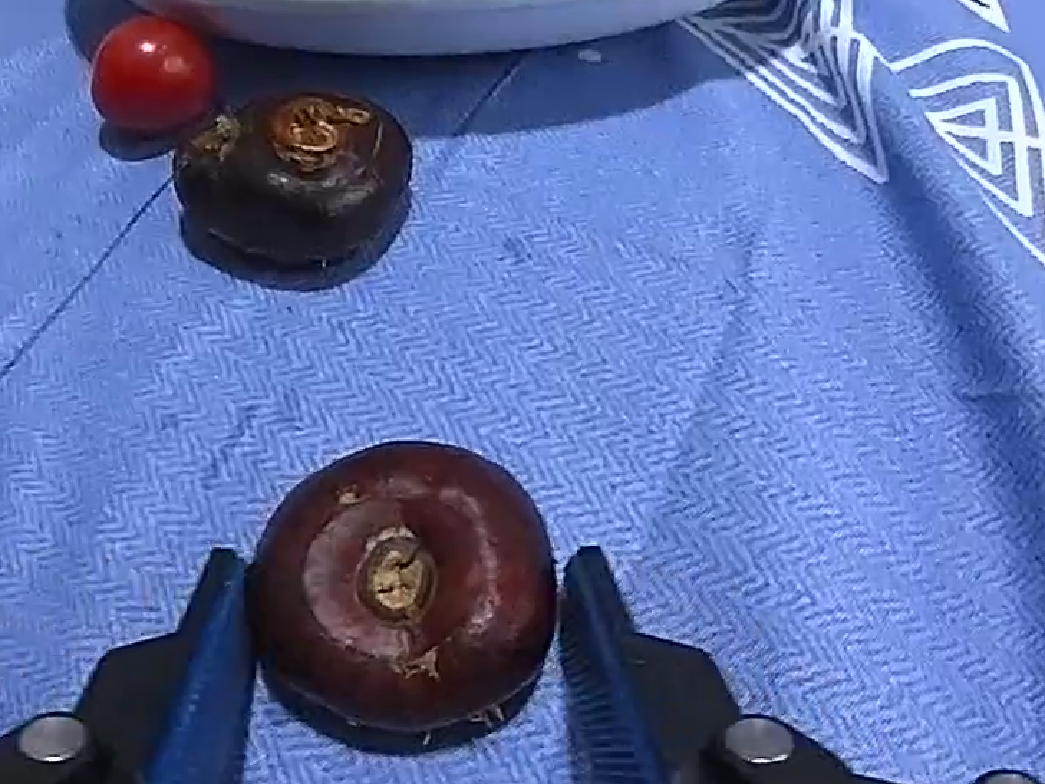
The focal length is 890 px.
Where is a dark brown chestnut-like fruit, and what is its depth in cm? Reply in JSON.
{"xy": [401, 590], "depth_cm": 11.3}
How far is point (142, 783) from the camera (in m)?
0.07
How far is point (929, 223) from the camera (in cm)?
16.4
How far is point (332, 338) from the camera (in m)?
0.17
